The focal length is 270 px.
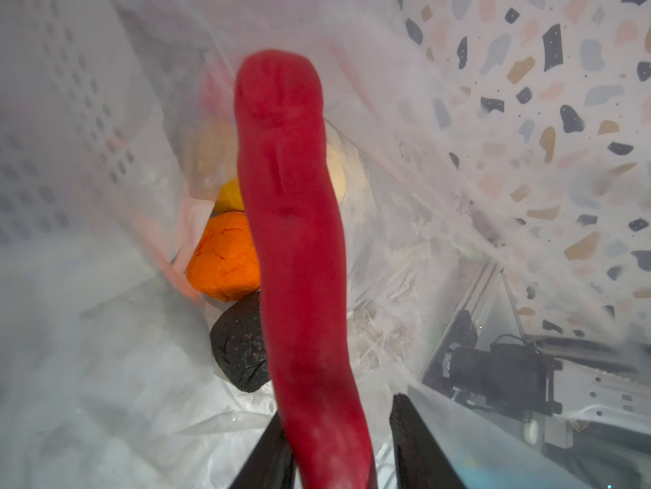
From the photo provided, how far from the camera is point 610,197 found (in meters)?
0.453

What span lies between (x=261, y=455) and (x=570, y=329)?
809 mm

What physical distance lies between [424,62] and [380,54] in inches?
7.05

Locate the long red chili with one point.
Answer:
(293, 236)

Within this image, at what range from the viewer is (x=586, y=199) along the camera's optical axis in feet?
1.561

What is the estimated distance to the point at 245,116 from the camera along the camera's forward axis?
81mm

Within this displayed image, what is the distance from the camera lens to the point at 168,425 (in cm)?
21.3

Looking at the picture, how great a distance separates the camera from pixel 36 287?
184 millimetres

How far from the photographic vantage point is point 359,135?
1.228ft

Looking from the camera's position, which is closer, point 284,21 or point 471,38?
point 284,21

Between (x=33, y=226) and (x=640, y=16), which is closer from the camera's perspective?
(x=33, y=226)

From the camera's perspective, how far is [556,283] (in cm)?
57.2

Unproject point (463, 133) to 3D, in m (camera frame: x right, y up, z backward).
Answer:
(0.287, 0.212, -0.557)

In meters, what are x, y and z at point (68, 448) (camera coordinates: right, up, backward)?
(-0.164, -0.122, -0.182)

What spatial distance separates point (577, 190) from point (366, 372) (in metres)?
0.502

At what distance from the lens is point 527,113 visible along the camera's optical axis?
1.565 feet

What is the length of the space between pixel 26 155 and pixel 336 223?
22.5 centimetres

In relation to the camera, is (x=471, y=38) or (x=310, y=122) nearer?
(x=310, y=122)
